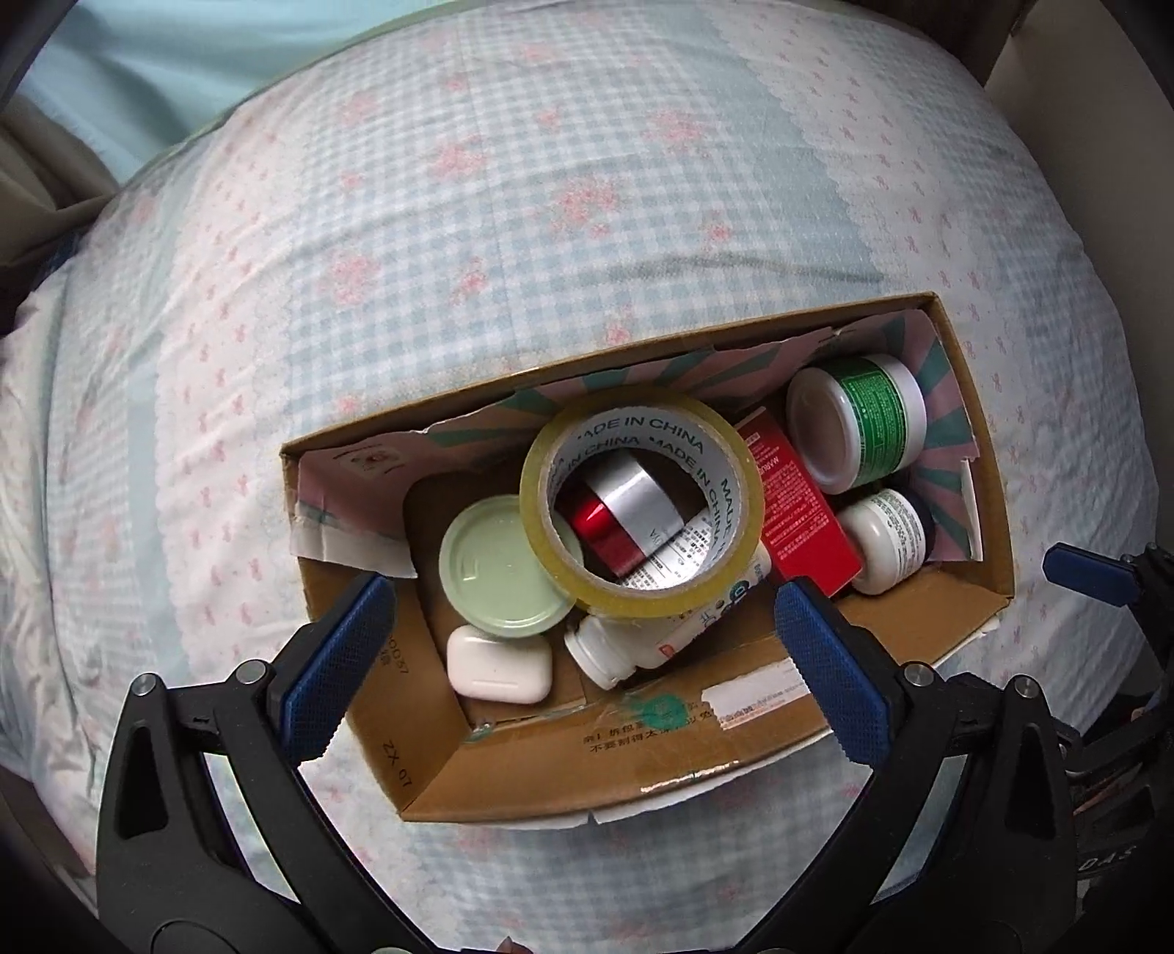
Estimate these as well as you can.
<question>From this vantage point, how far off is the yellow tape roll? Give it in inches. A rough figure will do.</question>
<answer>8 in.</answer>
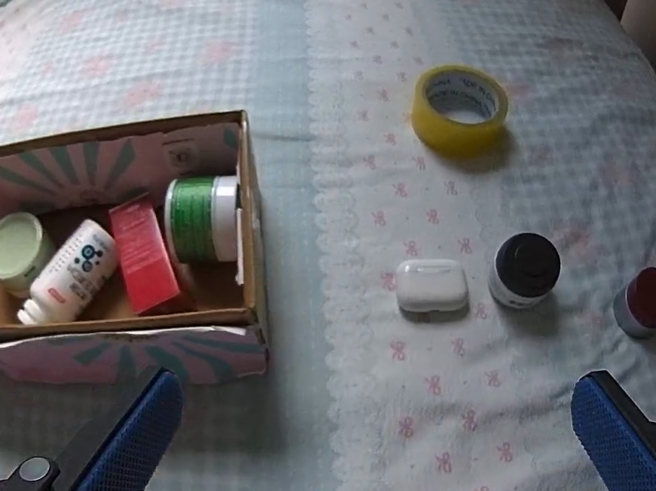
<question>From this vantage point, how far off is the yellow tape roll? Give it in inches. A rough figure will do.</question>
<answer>19 in.</answer>
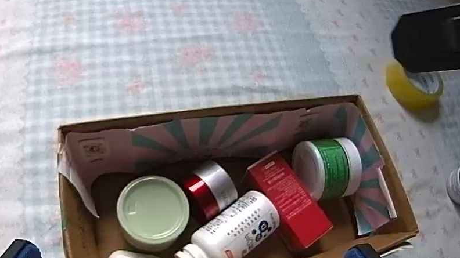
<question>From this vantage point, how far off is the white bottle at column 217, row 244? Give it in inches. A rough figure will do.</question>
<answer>13 in.</answer>
